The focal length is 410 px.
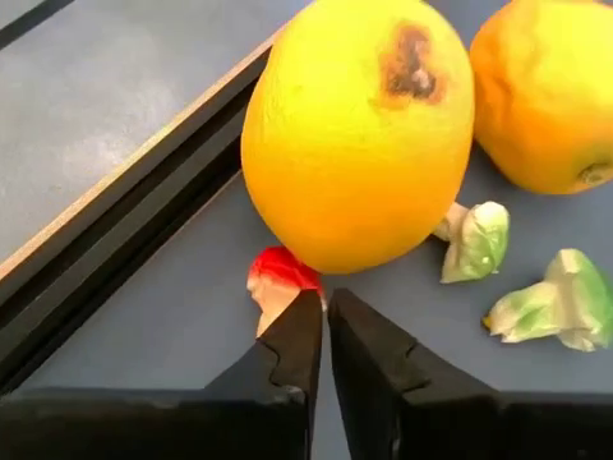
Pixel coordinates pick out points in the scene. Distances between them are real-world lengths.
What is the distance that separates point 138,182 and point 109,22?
4.805 ft

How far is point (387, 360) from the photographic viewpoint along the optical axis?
6.7 cm

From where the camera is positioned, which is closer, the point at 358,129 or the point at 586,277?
the point at 358,129

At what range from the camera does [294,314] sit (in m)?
0.09

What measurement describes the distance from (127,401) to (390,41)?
97 mm

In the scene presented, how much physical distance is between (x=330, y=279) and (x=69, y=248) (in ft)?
0.28

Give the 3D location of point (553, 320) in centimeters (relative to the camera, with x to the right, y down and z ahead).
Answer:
(7.8, 2.9, 13.3)

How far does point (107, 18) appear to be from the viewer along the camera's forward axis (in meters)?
1.31

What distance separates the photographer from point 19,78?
3.918ft

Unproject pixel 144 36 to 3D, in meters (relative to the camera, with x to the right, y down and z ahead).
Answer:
(-0.514, -0.614, 1.290)

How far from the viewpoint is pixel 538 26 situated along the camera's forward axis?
0.450ft

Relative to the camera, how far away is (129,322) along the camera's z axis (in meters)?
0.13

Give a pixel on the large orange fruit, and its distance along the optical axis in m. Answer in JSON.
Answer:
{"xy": [356, 128], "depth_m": 0.096}

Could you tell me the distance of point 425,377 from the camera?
6.2 cm

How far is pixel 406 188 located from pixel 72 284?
100mm

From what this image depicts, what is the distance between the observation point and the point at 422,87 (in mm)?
100

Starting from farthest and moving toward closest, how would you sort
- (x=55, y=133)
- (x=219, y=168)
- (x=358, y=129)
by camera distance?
(x=55, y=133) → (x=219, y=168) → (x=358, y=129)

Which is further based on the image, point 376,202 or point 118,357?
point 118,357

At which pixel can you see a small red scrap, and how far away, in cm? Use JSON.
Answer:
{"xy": [280, 271], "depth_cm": 12.8}
